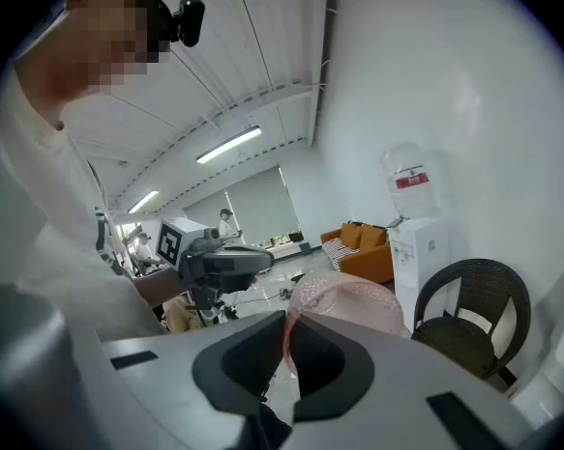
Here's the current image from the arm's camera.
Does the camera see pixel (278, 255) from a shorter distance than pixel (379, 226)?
No.
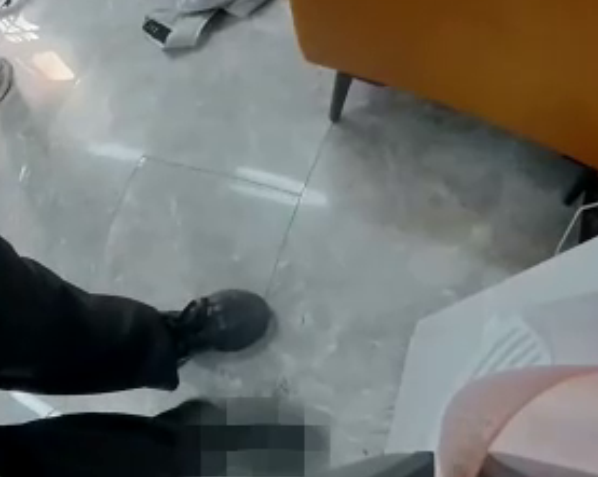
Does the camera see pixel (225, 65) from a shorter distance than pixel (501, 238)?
No.
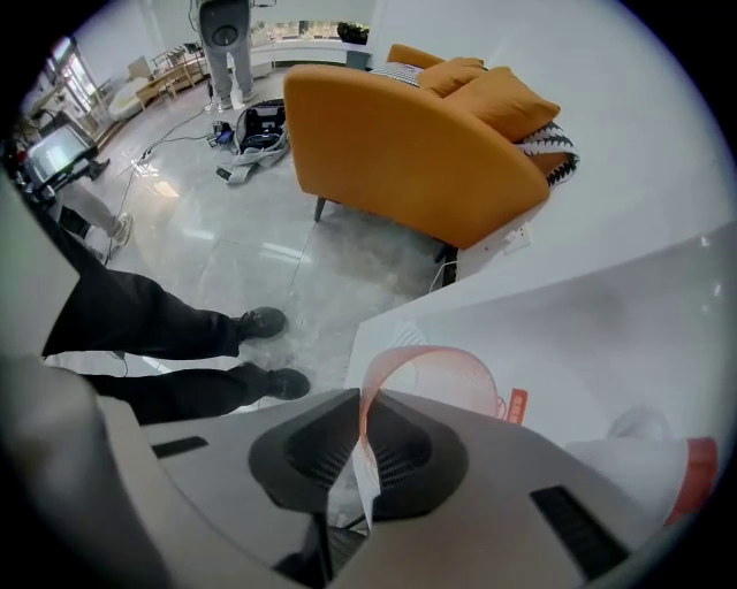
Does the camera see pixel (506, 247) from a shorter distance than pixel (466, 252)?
Yes.
